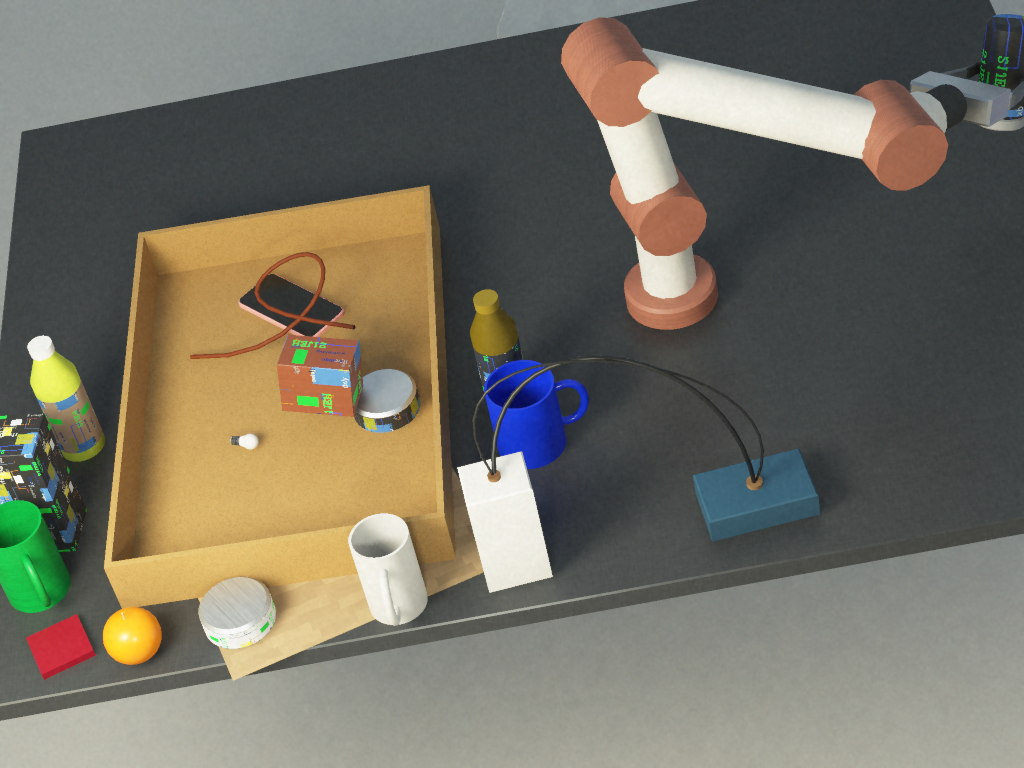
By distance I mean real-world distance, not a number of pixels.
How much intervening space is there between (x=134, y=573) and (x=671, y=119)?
103.2cm

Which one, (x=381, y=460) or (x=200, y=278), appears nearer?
(x=381, y=460)

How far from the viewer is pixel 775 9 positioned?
126.85 inches

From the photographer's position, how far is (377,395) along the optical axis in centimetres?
272.5

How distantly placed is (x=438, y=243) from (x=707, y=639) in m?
1.000

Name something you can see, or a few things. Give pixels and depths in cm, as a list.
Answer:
- bottle [64, 402]: 271.3 cm
- mug [30, 559]: 254.0 cm

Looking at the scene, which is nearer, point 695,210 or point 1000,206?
point 695,210

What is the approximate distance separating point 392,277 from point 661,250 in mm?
420

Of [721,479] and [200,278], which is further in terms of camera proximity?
[200,278]

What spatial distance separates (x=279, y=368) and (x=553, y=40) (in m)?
0.842

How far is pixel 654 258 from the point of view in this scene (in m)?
2.725

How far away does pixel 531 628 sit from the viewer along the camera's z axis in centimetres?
369.3

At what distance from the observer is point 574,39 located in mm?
2548

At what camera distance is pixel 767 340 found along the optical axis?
8.979 feet

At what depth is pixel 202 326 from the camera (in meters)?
2.924

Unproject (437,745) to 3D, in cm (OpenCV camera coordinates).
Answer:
(-12.0, 58.4, 355.2)

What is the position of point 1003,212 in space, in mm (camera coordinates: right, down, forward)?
(633, -221, 2833)

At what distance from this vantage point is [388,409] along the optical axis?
106.45 inches
